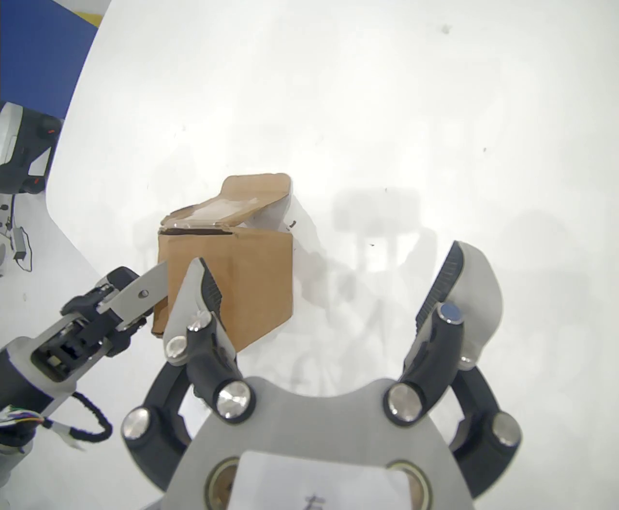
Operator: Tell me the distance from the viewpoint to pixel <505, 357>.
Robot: approximately 16.9 cm
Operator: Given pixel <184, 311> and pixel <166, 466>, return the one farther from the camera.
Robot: pixel <184, 311>
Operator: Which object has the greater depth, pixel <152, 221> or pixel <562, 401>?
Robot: pixel <152, 221>
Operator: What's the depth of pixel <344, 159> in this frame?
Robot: approximately 20.6 cm
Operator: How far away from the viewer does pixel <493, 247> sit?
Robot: approximately 17.2 cm
